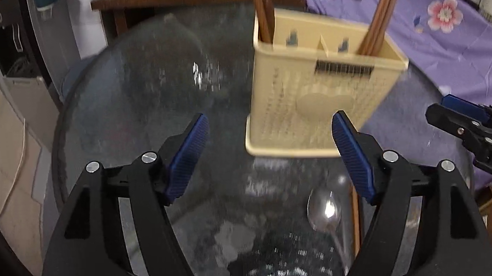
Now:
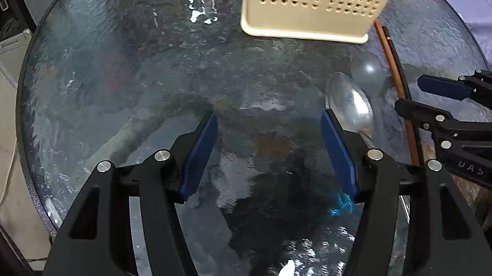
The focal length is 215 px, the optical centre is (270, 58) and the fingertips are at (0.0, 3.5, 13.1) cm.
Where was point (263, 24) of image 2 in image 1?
[262, 147]
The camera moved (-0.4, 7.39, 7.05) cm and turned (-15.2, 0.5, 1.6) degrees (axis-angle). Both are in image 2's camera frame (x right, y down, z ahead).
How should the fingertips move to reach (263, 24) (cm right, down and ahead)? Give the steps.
Match in image 1: (262, 147)
Lens distortion: too large to triangulate
Estimated depth ≈ 19.3 cm
Right of the camera = (x - centre x) · depth / focal length = (263 - 270) · 19.3 / 215 = -0.6 cm
Down from the camera = (y - centre y) · depth / focal length = (24 - 58) · 19.3 / 215 = -3.1 cm
Offset = (right, down, depth) - fingertips = (-0.6, -3.1, 19.3) - (0.0, 3.5, 13.1) = (-0.6, -6.6, 6.2) cm
Would closing now pinch that exact spot? no
